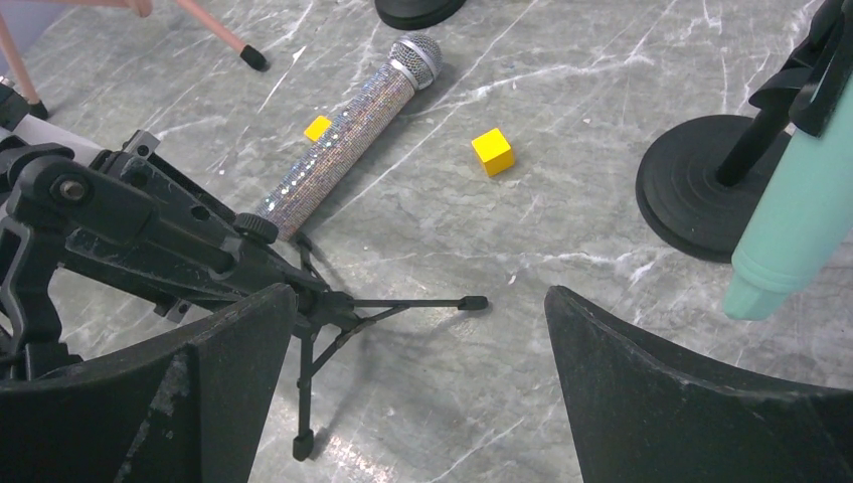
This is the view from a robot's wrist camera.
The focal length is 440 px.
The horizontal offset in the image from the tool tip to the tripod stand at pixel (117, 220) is fourteen centimetres left.
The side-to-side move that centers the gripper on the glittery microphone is two centimetres left.
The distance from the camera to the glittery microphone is thirty-nine centimetres.
